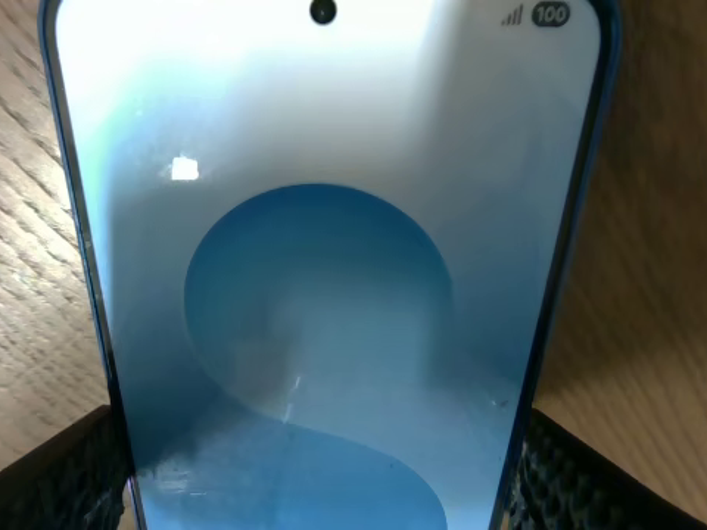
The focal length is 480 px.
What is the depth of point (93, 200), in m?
0.075
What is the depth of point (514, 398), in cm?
8.6
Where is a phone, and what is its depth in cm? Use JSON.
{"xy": [327, 149], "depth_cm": 7.2}
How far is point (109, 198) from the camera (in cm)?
7.4
